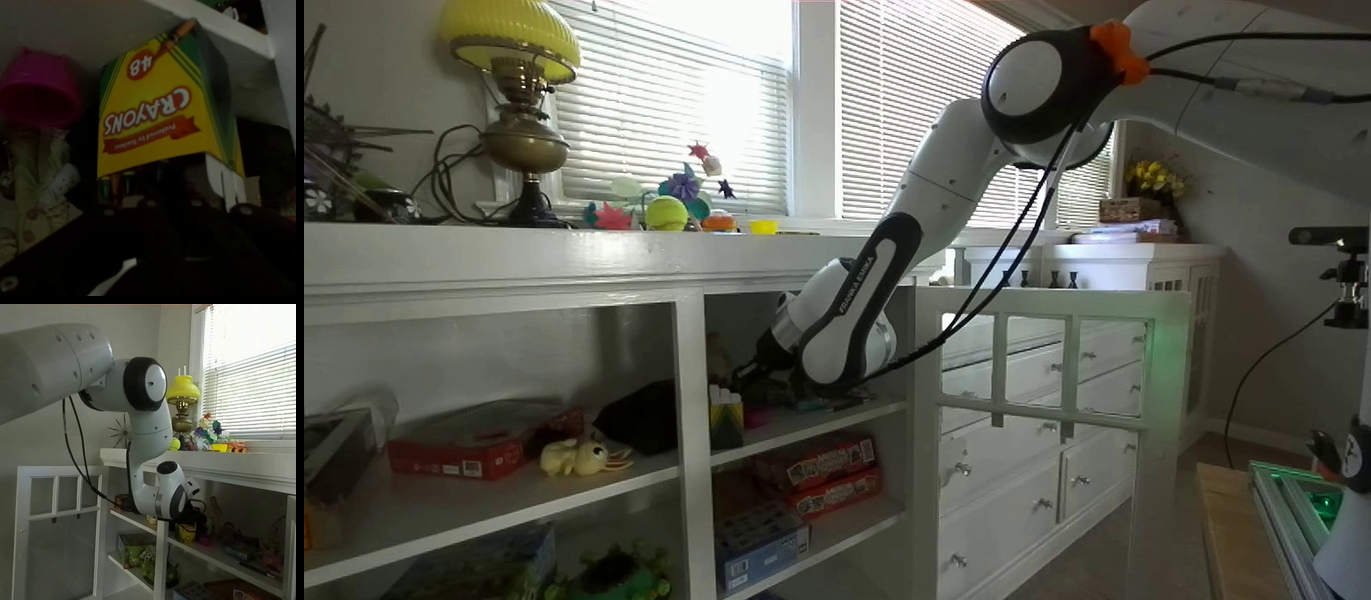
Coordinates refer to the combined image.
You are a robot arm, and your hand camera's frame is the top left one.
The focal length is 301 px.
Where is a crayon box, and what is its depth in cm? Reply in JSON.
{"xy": [150, 111], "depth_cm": 16.7}
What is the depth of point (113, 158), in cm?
17.5
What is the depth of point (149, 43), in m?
0.19
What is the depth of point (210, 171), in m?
0.14
